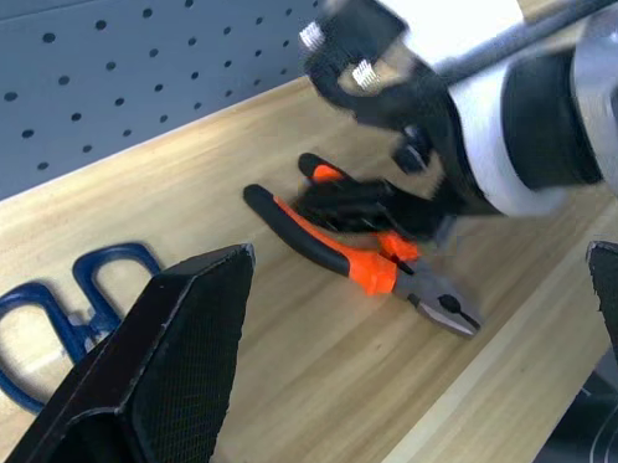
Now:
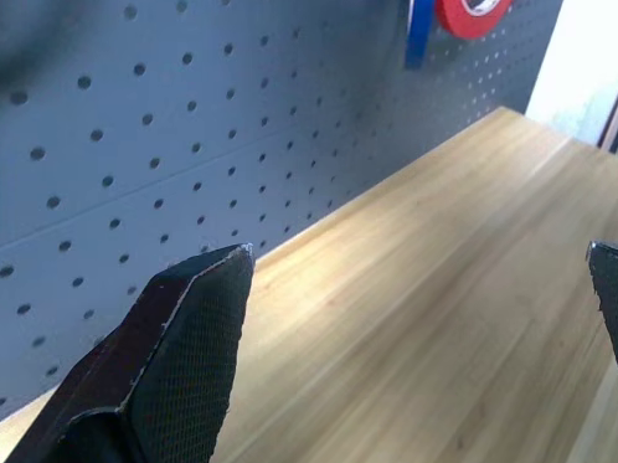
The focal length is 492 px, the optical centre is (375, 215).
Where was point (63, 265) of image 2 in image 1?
[49, 59]
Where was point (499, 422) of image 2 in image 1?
[452, 273]
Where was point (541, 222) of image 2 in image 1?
hidden
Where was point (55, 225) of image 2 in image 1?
[38, 12]
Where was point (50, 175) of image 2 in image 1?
out of view
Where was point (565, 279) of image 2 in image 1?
hidden
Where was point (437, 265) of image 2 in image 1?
hidden
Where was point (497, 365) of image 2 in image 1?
[463, 225]
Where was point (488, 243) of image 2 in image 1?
hidden
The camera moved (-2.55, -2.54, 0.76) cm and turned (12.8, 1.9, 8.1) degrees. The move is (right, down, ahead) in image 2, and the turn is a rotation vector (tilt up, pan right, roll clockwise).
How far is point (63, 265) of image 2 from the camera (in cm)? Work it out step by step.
Same point in image 1: (49, 59)
Lens distortion: small
Corrected for the turn = (49, 59) rotated by (-12.8, -1.9, -8.1) degrees = (26, 218)
Shift in y = 218 - 265 = -47 px
Pixels from centre = 218 - 215 = 3 px
Depth = (focal length * move down - pixels from centre * move ahead) / shift = (492 * (-2.54) - 3 * 0.76) / (-47) = (-1249.68 - 2.28) / (-47) = -1251.96 / (-47) = 26.6 cm
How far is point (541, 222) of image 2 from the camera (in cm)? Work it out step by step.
Same point in image 1: hidden, so can't triangulate
Estimated depth ≈ 45.2 cm
